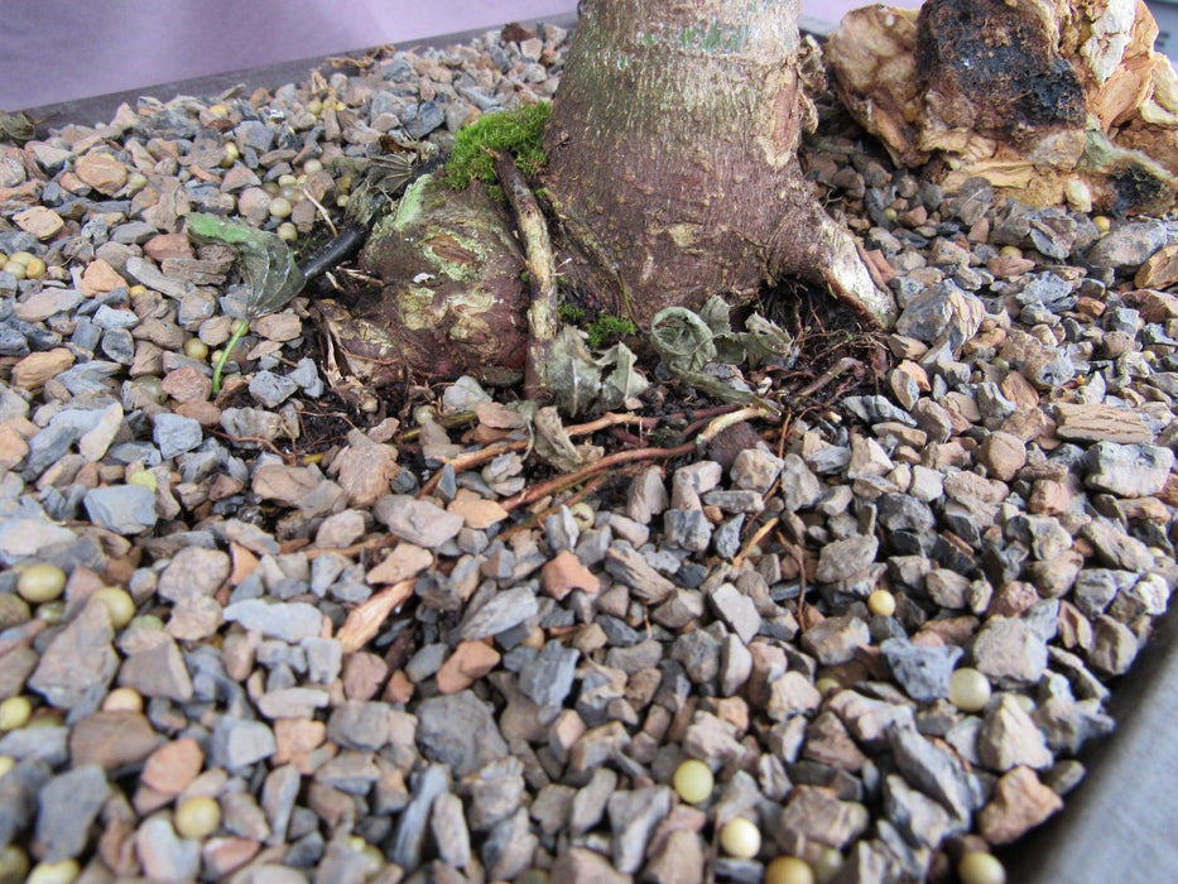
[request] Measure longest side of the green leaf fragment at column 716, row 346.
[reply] 2 centimetres
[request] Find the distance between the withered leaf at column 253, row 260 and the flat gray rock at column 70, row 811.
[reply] 8 centimetres
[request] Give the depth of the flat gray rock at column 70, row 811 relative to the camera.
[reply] 10 centimetres
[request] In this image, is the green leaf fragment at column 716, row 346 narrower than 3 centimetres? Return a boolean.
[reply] True
